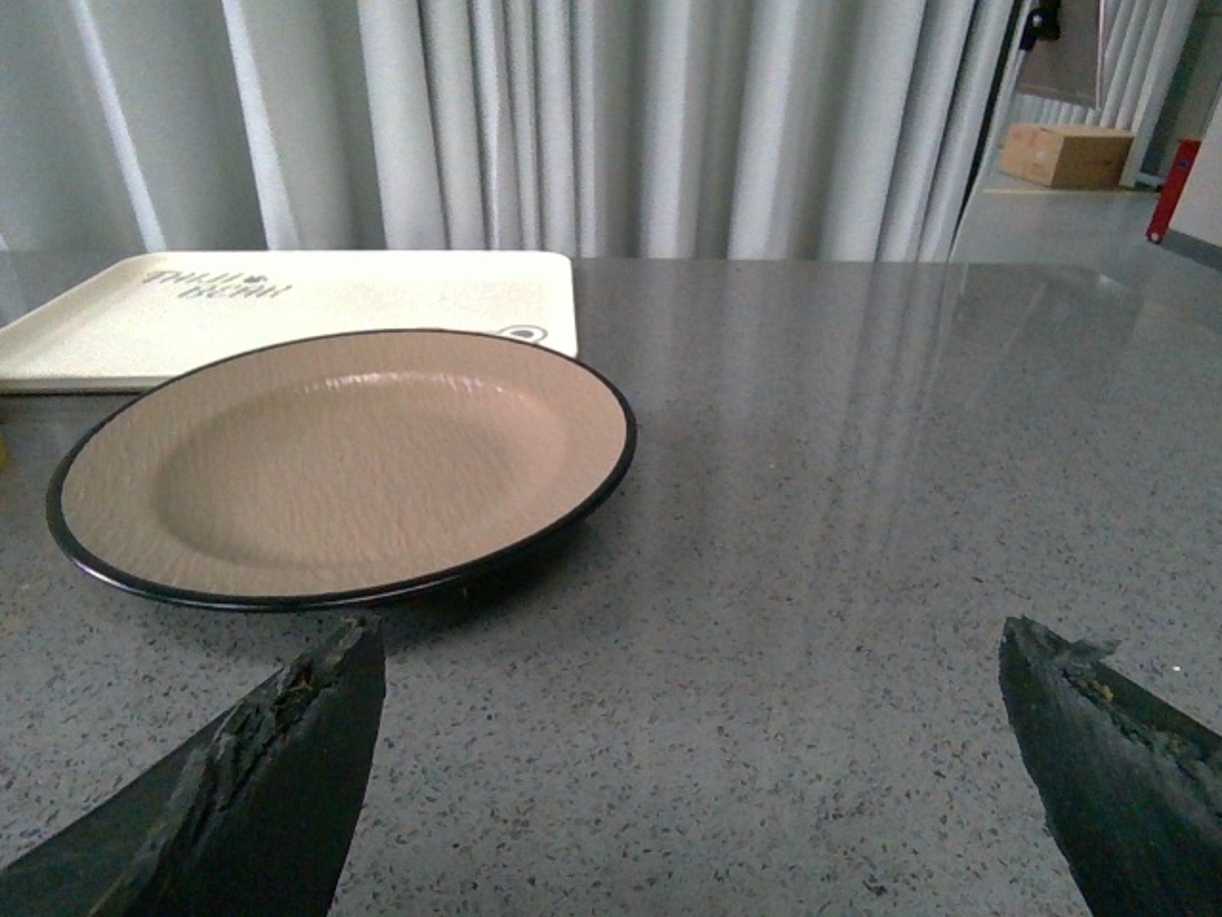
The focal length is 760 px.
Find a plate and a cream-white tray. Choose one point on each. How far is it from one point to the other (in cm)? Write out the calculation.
Plate: at (337, 469), depth ≈ 33.6 cm
Cream-white tray: at (155, 316), depth ≈ 55.8 cm
Gap in the image plane ≈ 24.4 cm
Depth gap = 55.8 − 33.6 = 22.2 cm
Total distance = √(gap in the image plane² + depth gap²) = √(24.4² + 22.2²) = 33.0 cm
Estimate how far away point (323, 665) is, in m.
0.085
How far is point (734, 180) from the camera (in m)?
0.722
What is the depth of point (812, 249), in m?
0.767
